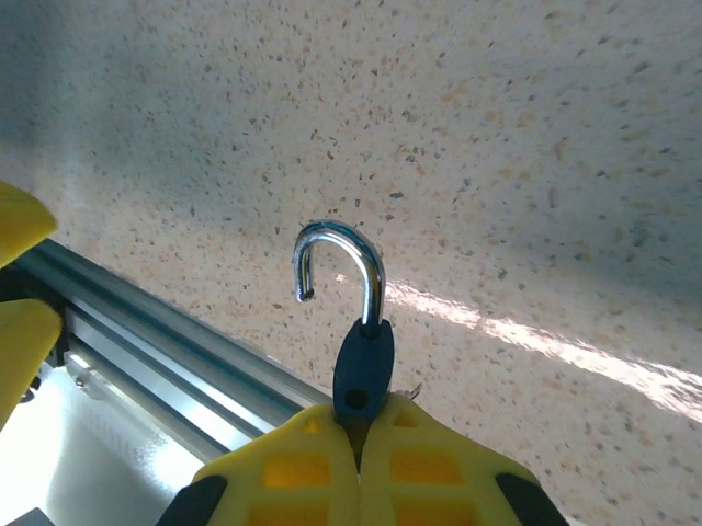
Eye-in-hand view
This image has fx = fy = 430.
Taking depth into account, point <631, 36> and the blue padlock at <363, 373> are 0.114 metres apart.
Taking depth into account, point <486, 457> and point <572, 410> are 0.096 metres apart.
Taking depth into account, point <13, 279> and point <414, 298> are 0.394 metres apart.
Taking depth into account, point <212, 286> and point <304, 138> are 0.103 metres apart.
The range from the camera to point <631, 36> is 0.114 metres.
